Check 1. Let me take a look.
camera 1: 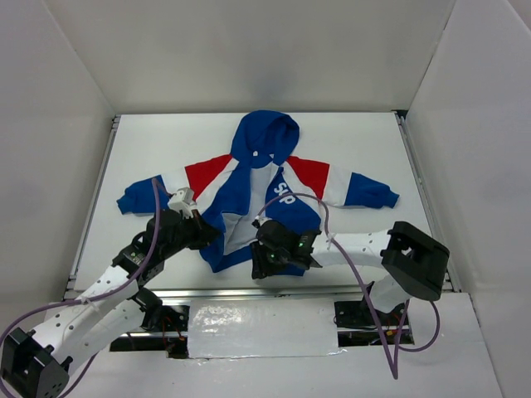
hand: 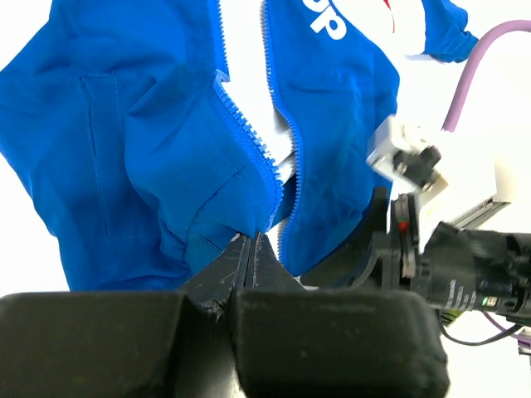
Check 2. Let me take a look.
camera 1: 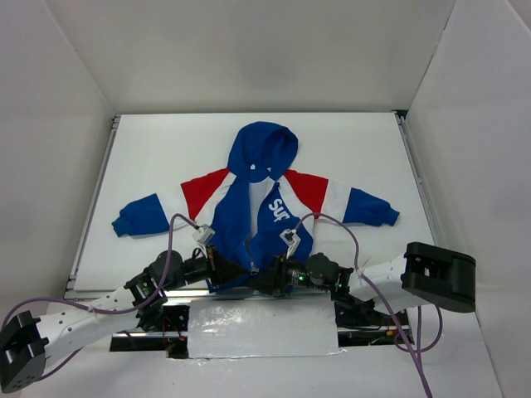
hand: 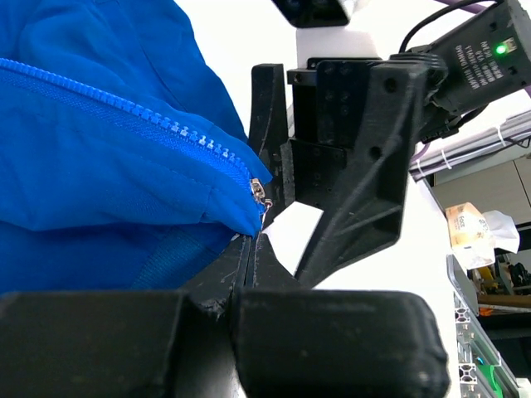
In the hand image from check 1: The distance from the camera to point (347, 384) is 0.03 metres.
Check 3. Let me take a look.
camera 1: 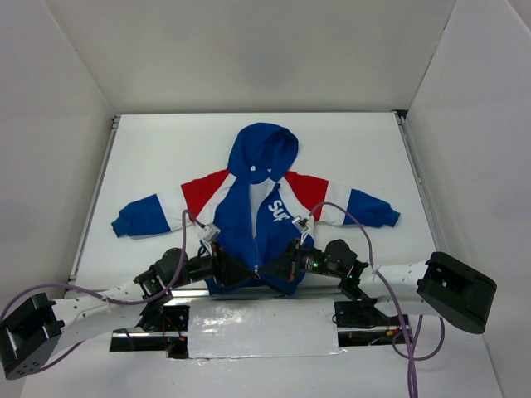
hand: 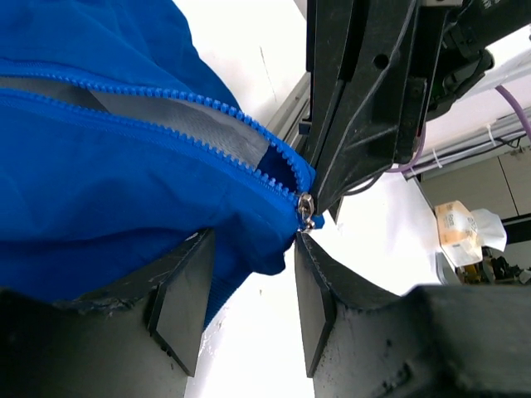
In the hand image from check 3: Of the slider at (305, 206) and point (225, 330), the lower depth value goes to the slider at (305, 206).
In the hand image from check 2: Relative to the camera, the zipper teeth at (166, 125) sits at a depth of 0.15 metres.
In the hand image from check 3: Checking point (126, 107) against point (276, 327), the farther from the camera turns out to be point (276, 327).
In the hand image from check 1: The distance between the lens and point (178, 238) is 0.20 metres.
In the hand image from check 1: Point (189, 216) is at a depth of 0.18 metres.
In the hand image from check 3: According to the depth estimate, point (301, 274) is 0.12 metres from the camera.
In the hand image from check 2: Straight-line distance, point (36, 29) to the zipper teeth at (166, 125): 0.14 metres.
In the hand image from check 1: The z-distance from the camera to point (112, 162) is 0.21 metres.
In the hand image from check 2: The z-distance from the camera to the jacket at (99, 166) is 0.15 metres.
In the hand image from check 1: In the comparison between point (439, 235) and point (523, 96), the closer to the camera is point (439, 235).
